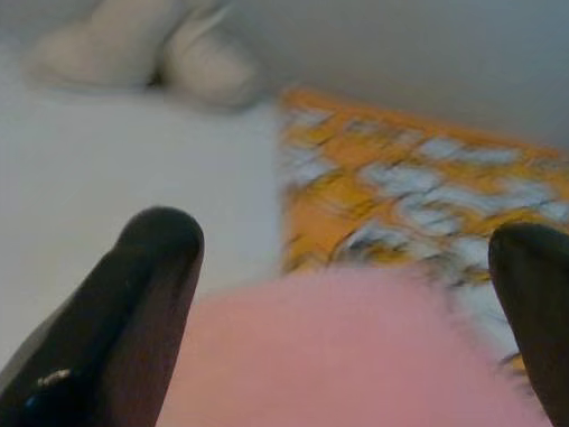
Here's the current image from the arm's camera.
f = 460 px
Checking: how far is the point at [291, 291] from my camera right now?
~30.3 cm
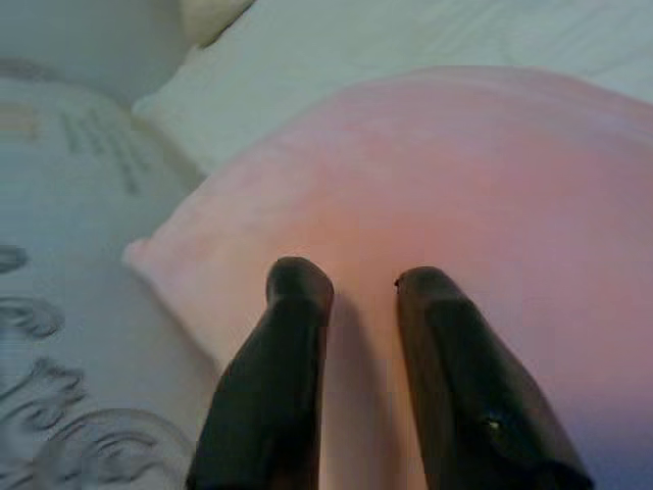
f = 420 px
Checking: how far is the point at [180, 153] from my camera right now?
~67.6 cm
